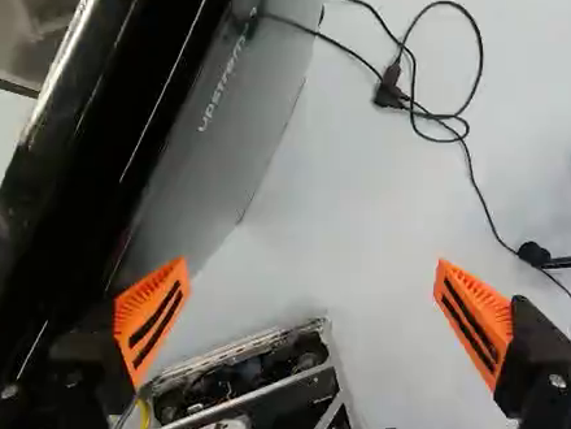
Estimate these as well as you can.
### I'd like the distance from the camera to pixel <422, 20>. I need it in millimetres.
859 mm.

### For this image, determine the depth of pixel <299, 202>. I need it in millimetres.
923 mm.

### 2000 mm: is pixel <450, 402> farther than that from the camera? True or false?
False.

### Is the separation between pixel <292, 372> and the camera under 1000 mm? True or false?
True.

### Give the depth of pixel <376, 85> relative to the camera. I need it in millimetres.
886 mm.

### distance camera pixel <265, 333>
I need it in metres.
0.92 m.

